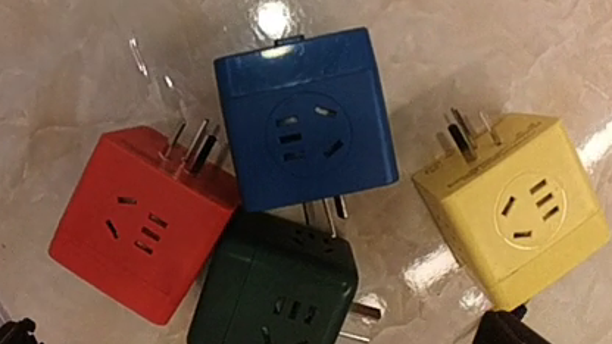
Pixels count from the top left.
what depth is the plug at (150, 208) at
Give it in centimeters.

19.1 centimeters or so.

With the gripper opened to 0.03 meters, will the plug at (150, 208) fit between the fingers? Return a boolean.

False

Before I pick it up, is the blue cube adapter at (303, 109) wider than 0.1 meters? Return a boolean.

False

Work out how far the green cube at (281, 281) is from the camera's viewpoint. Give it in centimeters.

Close to 18.8 centimeters.

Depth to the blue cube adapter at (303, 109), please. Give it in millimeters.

185 millimeters from the camera.

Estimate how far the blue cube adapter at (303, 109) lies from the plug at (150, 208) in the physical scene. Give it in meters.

roughly 0.068 meters

